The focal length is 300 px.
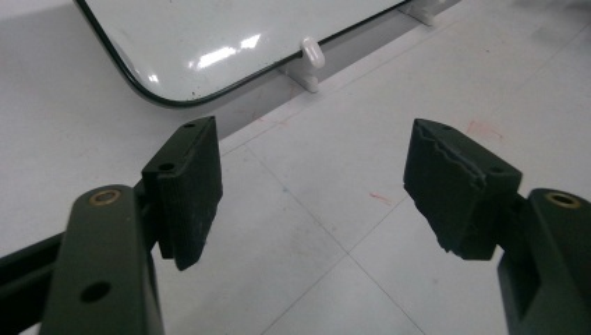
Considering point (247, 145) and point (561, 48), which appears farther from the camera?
point (561, 48)

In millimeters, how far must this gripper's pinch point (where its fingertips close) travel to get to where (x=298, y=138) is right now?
95

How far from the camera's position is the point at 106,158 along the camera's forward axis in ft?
0.58

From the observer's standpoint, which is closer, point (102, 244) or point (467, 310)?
point (102, 244)

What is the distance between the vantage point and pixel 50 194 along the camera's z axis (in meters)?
0.16

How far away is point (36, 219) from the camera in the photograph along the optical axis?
15.1 centimetres

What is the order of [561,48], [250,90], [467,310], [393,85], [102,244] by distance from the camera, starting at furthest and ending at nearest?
1. [561,48]
2. [393,85]
3. [250,90]
4. [467,310]
5. [102,244]

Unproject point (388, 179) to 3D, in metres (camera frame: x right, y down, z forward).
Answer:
(0.059, 0.007, 0.192)

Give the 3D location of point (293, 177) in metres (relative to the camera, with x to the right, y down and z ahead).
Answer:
(-0.001, 0.006, 0.184)

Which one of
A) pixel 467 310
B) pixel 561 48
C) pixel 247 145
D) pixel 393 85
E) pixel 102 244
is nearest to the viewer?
pixel 102 244

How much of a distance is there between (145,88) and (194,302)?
0.11m

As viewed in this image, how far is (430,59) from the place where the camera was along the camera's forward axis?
272 mm

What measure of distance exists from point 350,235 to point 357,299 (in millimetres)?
33

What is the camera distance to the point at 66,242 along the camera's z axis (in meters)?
0.06

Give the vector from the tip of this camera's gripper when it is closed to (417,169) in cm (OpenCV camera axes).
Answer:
(3.6, 0.5, -0.6)

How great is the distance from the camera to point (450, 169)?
85 mm

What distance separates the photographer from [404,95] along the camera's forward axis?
0.787 feet

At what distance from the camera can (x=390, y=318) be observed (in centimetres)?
14.4

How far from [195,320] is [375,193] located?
0.12 m

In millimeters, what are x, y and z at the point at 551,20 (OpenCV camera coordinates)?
(290, -167, 341)

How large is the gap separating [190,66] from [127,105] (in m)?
0.07

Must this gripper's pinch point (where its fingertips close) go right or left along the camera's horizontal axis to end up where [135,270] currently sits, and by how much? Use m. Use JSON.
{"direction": "left", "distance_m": 0.034}

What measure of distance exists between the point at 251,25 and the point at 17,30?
0.632ft

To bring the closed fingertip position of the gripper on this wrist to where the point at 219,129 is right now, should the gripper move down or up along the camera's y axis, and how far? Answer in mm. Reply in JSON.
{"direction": "up", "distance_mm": 21}

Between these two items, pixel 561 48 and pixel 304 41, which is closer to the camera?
pixel 304 41

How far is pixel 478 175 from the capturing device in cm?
7.6

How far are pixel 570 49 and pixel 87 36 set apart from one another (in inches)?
17.94
